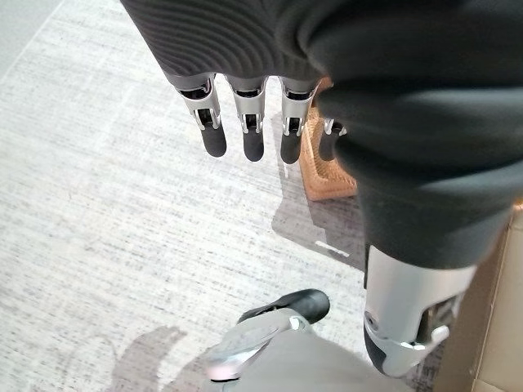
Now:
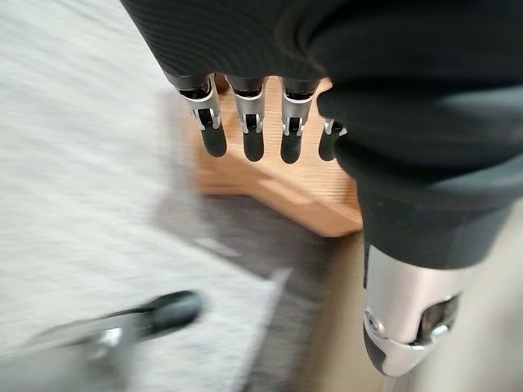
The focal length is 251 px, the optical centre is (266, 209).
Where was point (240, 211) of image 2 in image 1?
[349, 211]
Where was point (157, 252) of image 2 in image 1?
[281, 256]
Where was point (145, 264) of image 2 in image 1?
[273, 267]
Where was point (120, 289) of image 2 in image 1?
[258, 289]
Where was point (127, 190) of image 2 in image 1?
[250, 206]
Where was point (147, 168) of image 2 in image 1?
[263, 185]
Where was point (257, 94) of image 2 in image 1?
on the gripper
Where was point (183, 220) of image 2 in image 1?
[298, 225]
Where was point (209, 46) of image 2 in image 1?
on the gripper
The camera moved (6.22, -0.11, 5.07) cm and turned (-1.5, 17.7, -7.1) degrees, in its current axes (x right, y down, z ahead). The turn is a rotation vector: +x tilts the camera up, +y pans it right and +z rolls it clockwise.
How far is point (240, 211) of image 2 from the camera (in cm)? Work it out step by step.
In image 1: (349, 211)
Lens distortion: small
Corrected for the turn = (349, 211) rotated by (1.5, -17.7, 7.1) degrees = (268, 210)
Disparity in x = 268 - 240 = 28 px
Pixels from centre = 268 - 266 = 2 px
Depth = (focal length * move right - pixels from centre * move ahead) / disparity = (251 * 6.22 - 2 * 5.07) / 28 = (1561.22 - 10.14) / 28 = 1551.08 / 28 = 55.4 cm
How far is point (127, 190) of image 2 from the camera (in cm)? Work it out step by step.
In image 1: (250, 206)
Lens distortion: small
Corrected for the turn = (250, 206) rotated by (1.5, -17.7, 7.1) degrees = (169, 192)
Disparity in x = 169 - 127 = 42 px
Pixels from centre = 169 - 266 = -97 px
Depth = (focal length * move right - pixels from centre * move ahead) / disparity = (251 * 6.22 - (-97) * 5.07) / 42 = (1561.22 - (-491.79)) / 42 = 2053.01 / 42 = 48.9 cm
